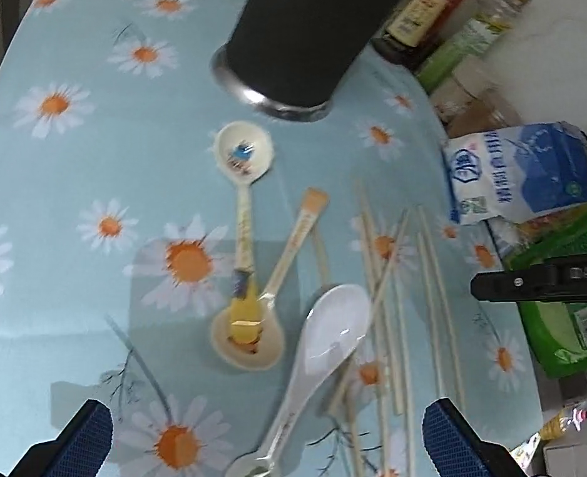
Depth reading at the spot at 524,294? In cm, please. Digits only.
22.0

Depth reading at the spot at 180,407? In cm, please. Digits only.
18.0

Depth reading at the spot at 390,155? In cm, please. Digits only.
36.4

